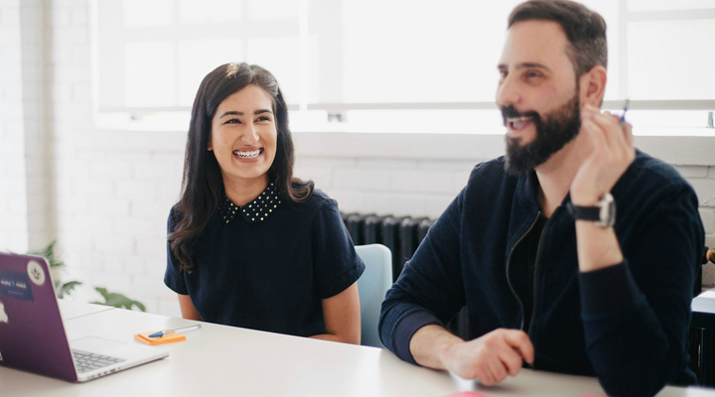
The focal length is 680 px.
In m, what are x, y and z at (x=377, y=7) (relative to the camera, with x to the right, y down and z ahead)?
(0.08, -0.73, 2.58)

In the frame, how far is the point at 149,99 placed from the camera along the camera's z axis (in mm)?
3211

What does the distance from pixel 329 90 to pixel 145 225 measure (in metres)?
1.21

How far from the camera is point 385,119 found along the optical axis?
8.95 ft

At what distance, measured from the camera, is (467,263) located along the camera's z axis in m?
1.44

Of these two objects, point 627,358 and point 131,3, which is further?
point 131,3

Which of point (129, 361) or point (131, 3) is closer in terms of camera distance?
point (129, 361)

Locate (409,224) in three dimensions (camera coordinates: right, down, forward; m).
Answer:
(0.19, 0.10, 2.45)

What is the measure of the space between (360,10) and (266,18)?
47 cm

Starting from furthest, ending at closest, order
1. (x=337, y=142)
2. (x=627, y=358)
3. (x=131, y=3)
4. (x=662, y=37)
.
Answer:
(x=131, y=3) > (x=337, y=142) > (x=662, y=37) > (x=627, y=358)

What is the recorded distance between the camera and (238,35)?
296cm

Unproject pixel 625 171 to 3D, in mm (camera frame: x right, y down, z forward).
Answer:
(460, -47, 1162)

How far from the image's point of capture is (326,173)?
9.12ft

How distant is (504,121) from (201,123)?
35.8 inches

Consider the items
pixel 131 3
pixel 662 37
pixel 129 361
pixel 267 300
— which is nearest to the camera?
pixel 129 361

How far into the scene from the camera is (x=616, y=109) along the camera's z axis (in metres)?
2.23

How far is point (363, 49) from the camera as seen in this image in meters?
2.63

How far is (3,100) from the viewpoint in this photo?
11.3 ft

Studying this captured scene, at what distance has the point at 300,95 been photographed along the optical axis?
2.81 metres

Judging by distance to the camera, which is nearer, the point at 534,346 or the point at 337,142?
the point at 534,346

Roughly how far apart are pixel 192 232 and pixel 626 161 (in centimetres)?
114

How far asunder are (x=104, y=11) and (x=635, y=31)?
8.00ft

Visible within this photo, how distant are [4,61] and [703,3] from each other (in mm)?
3136
